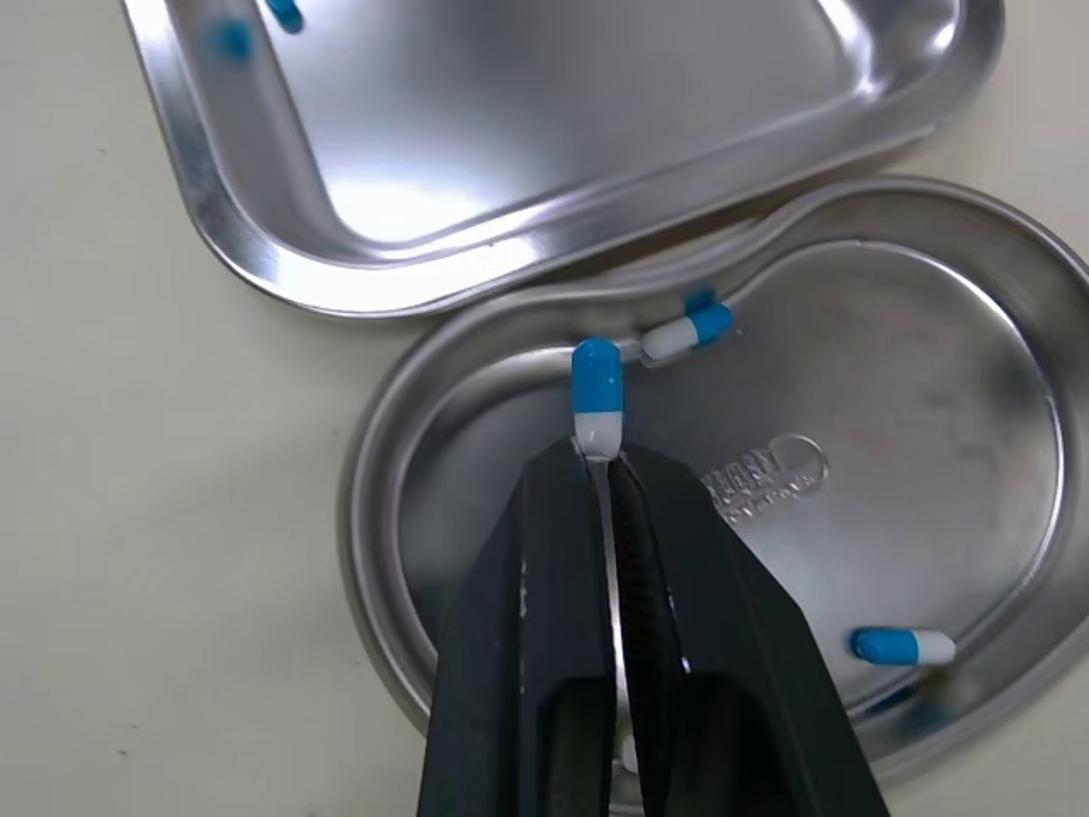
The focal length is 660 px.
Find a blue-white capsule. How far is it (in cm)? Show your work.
Position in the image: (878, 645)
Endpoints: (851, 646), (955, 646)
Size in pixels = 955 − 851 = 104 px
Physical size ≈ 2.2 cm
Depth = focal length × physical size ÷ size in pixels = 660 × 2.2 ÷ 104 = 14.0 cm
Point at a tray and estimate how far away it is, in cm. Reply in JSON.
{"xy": [399, 157], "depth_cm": 18.0}
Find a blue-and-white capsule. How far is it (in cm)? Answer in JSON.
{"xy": [596, 358], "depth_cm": 10.6}
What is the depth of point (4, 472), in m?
0.156
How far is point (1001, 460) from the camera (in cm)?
16.1
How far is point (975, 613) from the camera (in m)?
0.150
